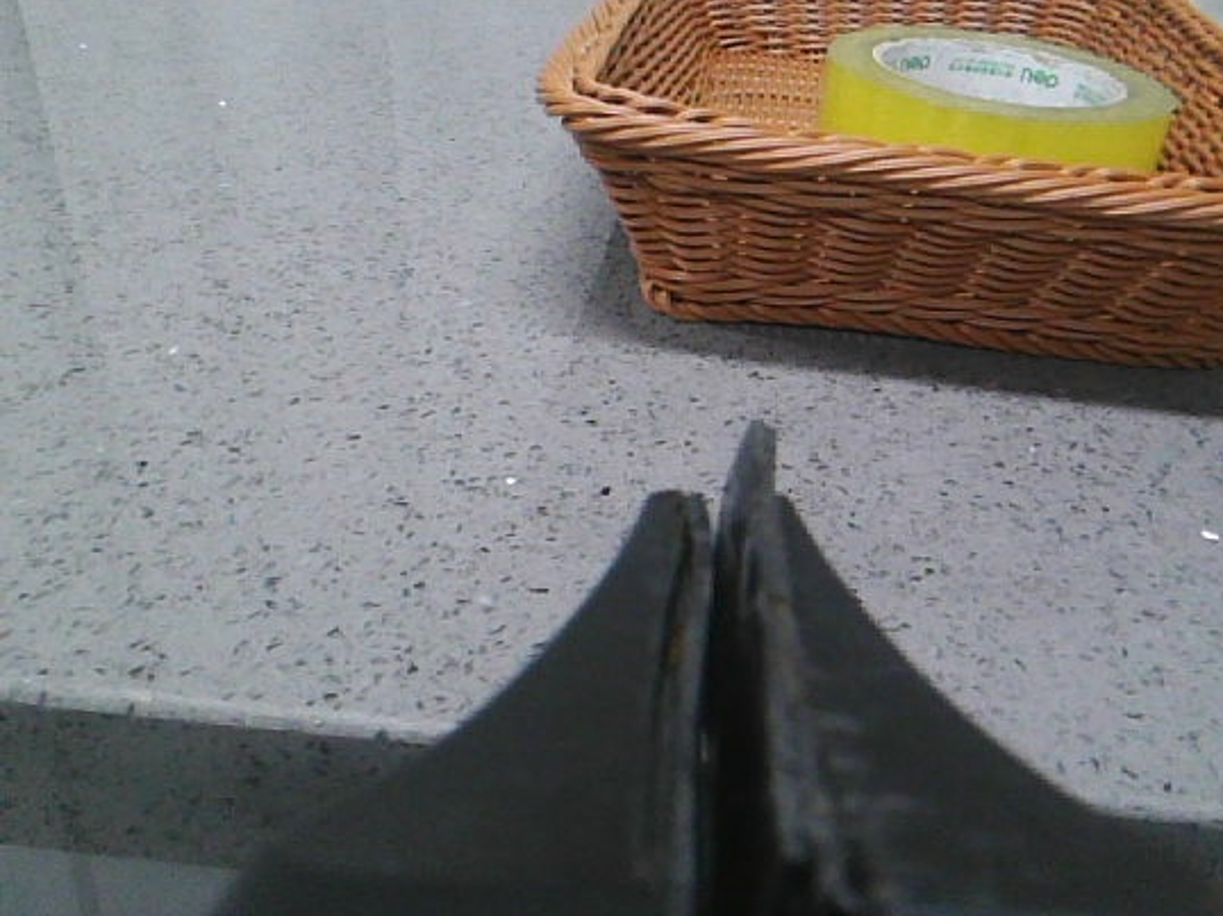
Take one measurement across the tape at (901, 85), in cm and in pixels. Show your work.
Physical size ≈ 10.5 cm
Edge pixels: (824, 72), (1171, 116)
Size in pixels = √((1171 − 824)² + (116 − 72)²) = 350 px
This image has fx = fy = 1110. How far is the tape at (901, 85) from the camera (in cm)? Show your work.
Depth = focal length × physical size ÷ size in pixels = 1110 × 10.5 ÷ 350 = 33.3 cm
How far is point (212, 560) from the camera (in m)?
0.215
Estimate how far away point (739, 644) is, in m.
0.094
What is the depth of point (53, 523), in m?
0.219
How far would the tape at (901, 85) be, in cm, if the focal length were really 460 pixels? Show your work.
Depth = focal length × physical size ÷ size in pixels = 460 × 10.5 ÷ 350 = 13.8 cm
